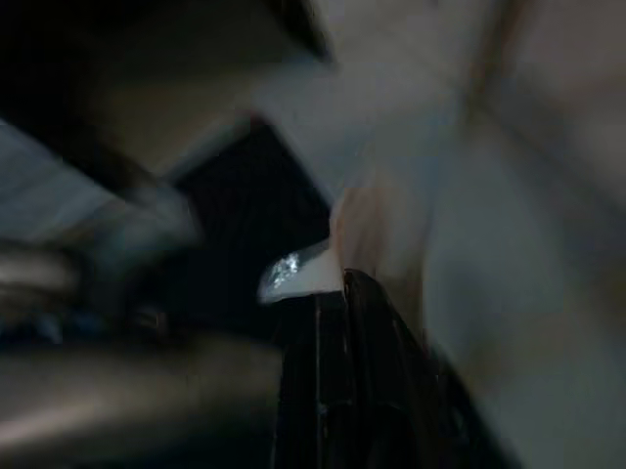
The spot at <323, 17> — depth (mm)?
1066
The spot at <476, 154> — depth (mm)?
866
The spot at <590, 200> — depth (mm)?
856
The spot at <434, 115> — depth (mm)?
900
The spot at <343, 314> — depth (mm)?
87
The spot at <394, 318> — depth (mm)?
86
